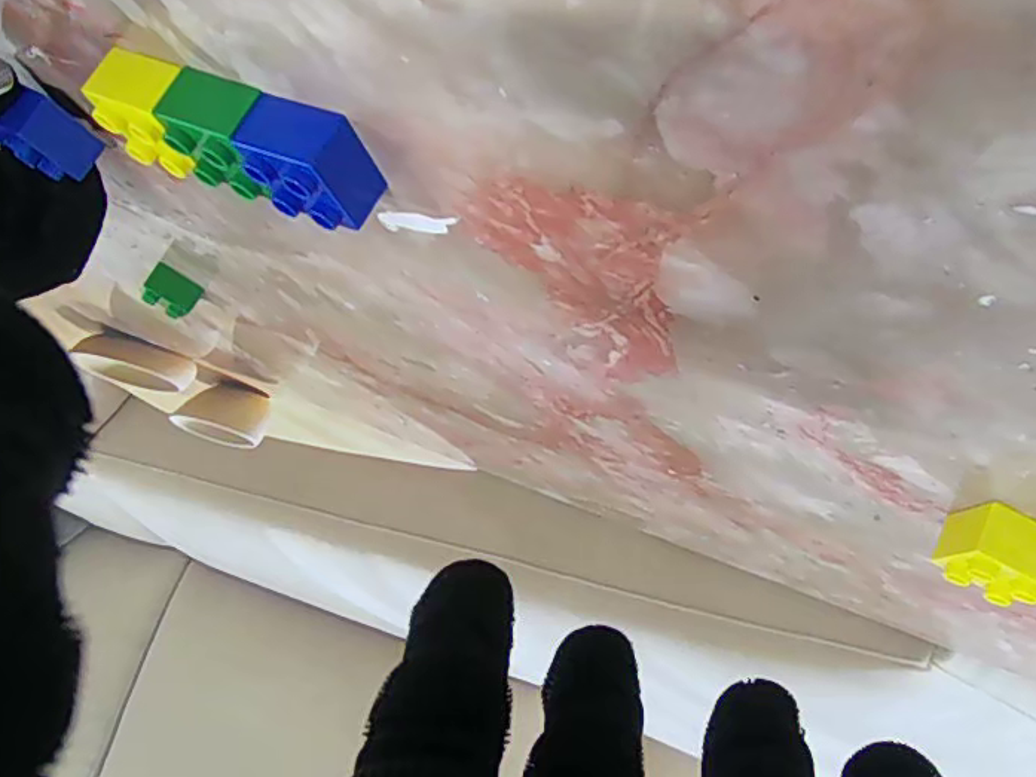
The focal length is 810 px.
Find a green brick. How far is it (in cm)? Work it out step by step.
Location: (204, 104)
Edge pixels: (198, 177), (232, 82)
Size in pixels = √((232 − 198)² + (177 − 82)²) = 101 px
Physical size ≈ 3.2 cm
Distance = focal length × physical size / size in pixels = 810 × 3.2 / 101 = 25.7 cm
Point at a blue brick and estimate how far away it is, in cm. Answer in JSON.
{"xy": [303, 152], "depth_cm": 22.7}
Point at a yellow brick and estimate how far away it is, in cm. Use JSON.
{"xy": [1004, 553], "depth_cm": 26.5}
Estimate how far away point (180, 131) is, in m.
0.245
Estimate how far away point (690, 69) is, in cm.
15.7
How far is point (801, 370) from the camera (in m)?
0.245
